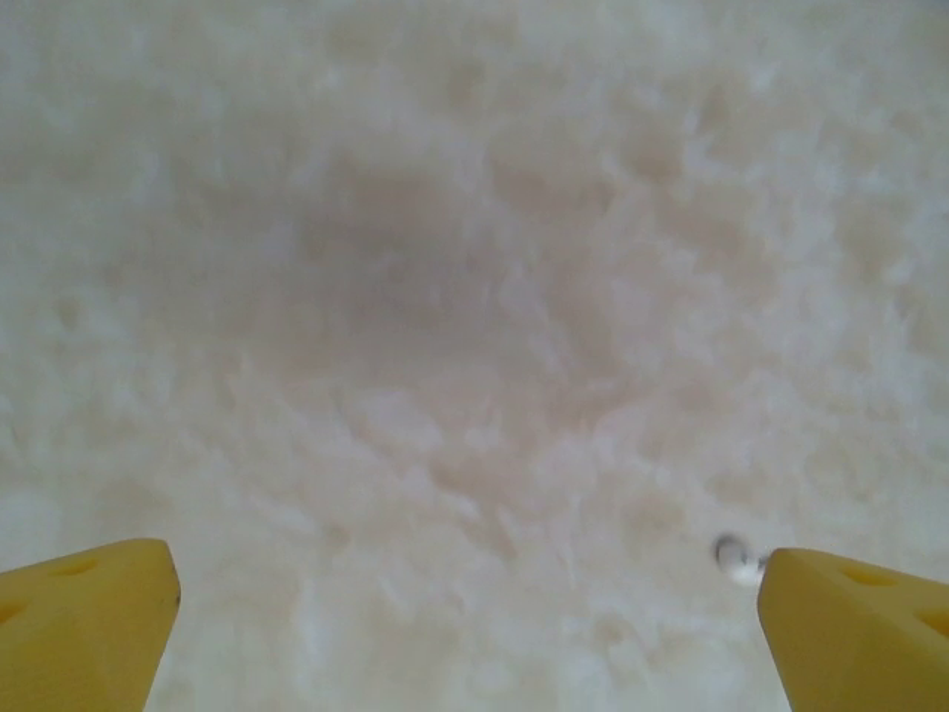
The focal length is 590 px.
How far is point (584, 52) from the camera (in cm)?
33.4
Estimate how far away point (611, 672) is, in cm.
24.1
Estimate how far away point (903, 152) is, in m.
0.353
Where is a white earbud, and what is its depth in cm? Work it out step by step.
Location: (734, 559)
Edges: (728, 577), (748, 547)
Size in the image = √((748 − 728)² + (577 − 547)²) = 36 px
Physical size ≈ 1.7 cm
Depth = focal length × physical size ÷ size in the image = 590 × 1.7 ÷ 36 = 27.9 cm
